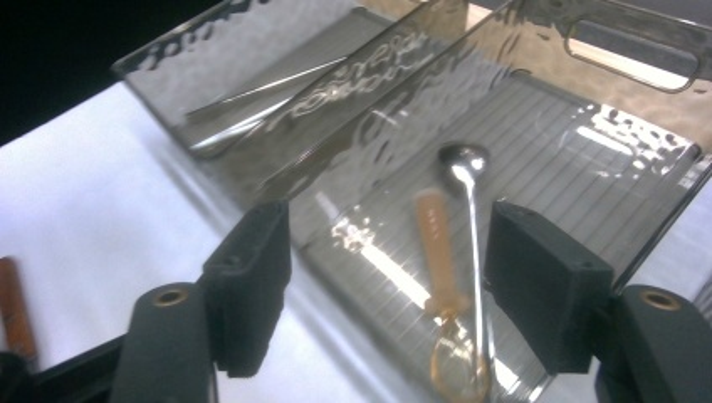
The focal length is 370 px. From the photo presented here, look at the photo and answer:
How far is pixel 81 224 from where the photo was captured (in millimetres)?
299

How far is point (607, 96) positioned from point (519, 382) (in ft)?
0.739

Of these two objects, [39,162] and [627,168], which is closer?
[627,168]

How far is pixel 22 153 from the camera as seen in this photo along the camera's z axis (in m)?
0.358

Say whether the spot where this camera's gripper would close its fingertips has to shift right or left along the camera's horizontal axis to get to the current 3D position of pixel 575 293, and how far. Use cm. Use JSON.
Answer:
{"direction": "right", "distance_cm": 3.3}

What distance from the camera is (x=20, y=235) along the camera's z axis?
0.300 metres

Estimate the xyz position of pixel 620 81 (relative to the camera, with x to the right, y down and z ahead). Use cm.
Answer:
(19.5, -8.9, 26.7)

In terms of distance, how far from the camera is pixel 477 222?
24.6cm

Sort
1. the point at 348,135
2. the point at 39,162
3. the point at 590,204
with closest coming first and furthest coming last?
the point at 348,135, the point at 590,204, the point at 39,162

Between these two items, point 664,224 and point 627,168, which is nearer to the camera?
point 664,224

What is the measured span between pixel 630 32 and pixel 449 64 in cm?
12.2

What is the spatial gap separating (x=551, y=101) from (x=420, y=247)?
171 mm

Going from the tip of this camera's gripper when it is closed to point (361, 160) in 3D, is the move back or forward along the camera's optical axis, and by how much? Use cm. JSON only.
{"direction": "forward", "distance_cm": 13.0}

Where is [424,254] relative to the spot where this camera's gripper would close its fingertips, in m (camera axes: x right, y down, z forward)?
(0.036, 0.028, 0.127)

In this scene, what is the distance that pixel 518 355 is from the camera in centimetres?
19.9

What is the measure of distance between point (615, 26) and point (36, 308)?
45.2cm

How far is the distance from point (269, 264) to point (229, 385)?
0.175 metres

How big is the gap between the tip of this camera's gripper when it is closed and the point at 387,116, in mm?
136

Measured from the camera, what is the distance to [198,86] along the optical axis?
0.340 metres

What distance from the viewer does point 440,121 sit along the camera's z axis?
11.21 inches

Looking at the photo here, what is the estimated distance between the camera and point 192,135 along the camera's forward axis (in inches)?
13.25

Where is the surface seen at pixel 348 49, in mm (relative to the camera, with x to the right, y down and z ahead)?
(-7, -157, 377)

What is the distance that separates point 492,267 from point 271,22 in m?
0.344

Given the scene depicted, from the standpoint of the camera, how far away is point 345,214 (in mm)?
265

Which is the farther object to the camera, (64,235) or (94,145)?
(94,145)

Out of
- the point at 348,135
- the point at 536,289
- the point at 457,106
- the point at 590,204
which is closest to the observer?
the point at 536,289

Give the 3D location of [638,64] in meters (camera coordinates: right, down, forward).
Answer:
(0.196, -0.095, 0.250)
